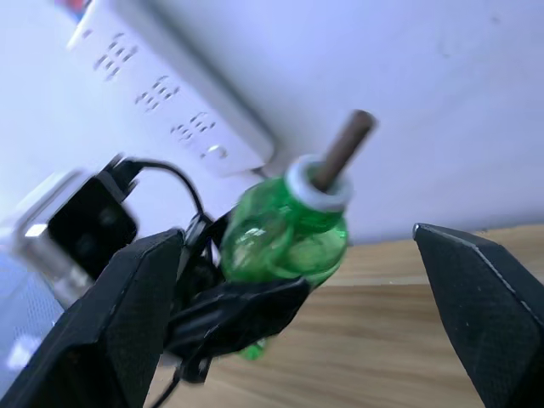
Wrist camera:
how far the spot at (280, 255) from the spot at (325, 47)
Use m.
The distance is about 0.179 meters.

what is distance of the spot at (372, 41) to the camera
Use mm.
221 millimeters from the camera.

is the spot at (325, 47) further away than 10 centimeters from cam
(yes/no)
Yes.

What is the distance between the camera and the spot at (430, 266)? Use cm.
Maybe 9.4 centimeters.

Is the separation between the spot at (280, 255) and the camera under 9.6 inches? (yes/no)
Yes.

